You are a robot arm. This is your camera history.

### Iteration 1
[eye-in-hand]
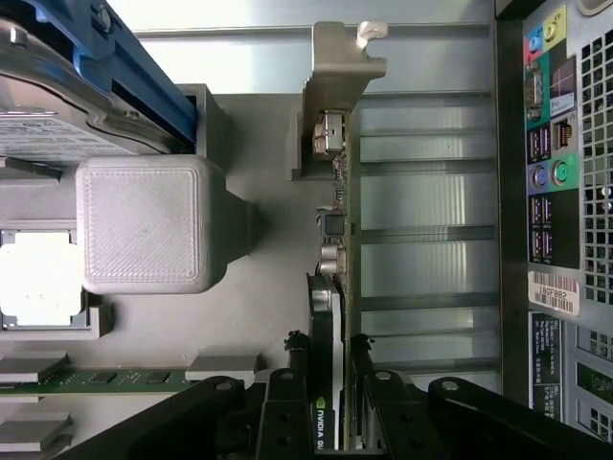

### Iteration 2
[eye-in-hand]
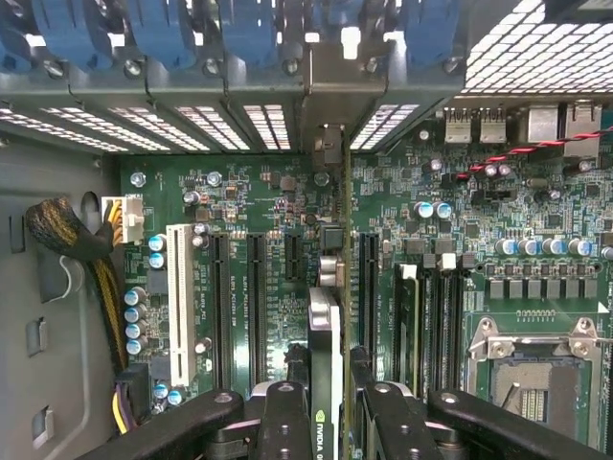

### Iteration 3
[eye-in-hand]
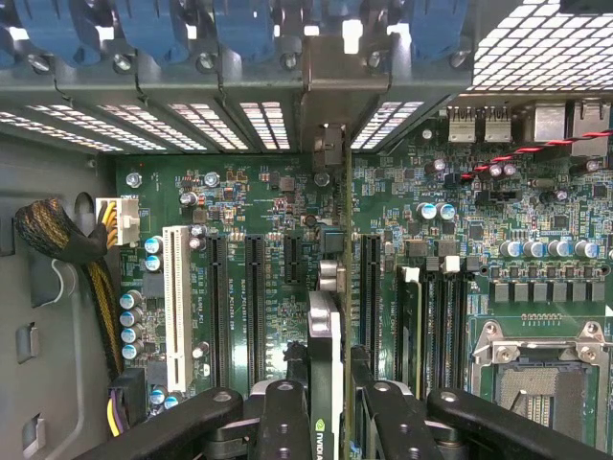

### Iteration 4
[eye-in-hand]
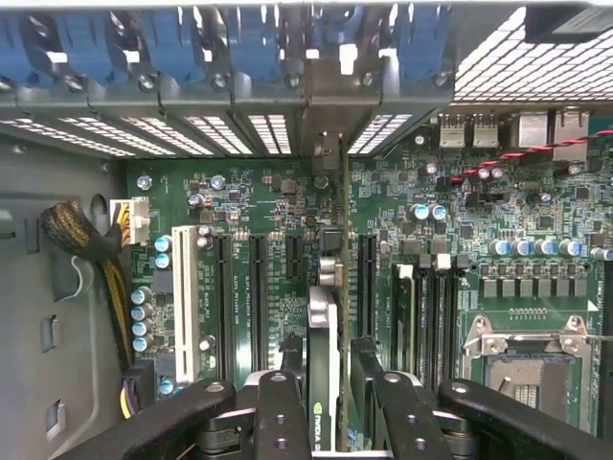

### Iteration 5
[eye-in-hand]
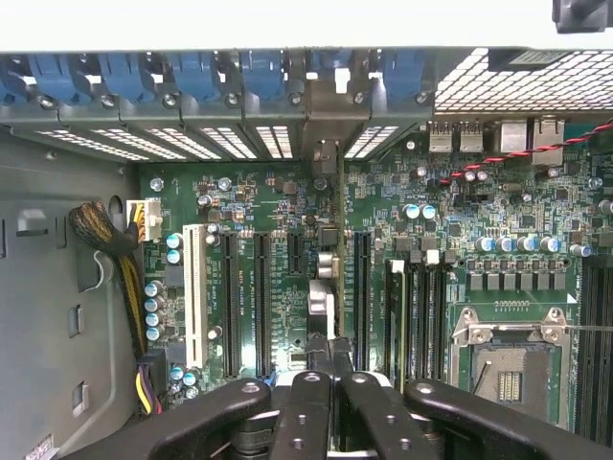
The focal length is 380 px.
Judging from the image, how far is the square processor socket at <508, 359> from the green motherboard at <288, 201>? ~172 mm.
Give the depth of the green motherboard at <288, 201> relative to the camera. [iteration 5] ~234 mm.
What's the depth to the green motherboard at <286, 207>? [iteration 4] ~216 mm.
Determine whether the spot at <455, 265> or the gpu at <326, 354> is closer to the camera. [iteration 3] The gpu at <326, 354>.
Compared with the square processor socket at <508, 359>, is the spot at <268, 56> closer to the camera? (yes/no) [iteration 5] Yes.
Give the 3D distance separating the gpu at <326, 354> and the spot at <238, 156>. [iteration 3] ~116 mm.
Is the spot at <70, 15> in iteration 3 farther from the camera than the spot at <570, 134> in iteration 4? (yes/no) No.
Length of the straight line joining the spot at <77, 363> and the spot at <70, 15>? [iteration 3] ~160 mm.
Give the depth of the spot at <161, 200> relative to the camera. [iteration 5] ~233 mm.
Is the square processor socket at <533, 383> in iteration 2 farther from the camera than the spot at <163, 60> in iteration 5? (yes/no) Yes.
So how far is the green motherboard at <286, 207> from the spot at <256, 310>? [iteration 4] ~62 mm.
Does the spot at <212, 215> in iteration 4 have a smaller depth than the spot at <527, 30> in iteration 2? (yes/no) No.
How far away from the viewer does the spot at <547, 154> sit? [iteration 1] ~189 mm.
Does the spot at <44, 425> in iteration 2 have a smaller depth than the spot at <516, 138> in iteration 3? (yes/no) Yes.
